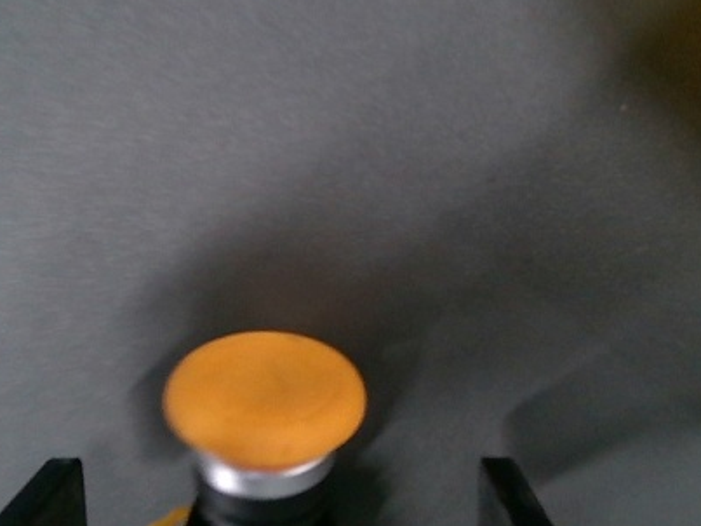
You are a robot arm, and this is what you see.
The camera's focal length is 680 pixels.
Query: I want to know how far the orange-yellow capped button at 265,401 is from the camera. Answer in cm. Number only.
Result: 12.7
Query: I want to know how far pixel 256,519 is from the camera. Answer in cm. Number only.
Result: 13.2
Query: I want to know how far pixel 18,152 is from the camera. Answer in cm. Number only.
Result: 13.6
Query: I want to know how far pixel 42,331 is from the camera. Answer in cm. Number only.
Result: 15.1
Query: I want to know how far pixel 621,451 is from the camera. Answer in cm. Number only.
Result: 15.7
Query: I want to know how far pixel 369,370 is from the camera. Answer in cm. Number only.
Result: 15.2
